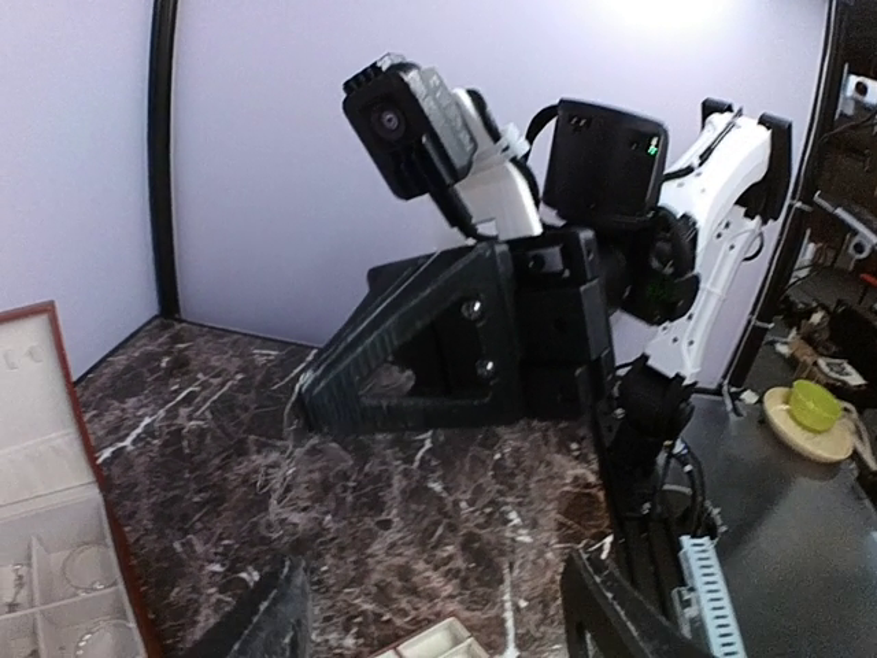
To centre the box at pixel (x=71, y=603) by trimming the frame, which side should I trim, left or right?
right

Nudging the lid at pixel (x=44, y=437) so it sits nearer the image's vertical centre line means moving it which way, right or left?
right

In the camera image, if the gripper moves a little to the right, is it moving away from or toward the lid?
away from

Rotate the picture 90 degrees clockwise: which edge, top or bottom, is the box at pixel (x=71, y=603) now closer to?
top

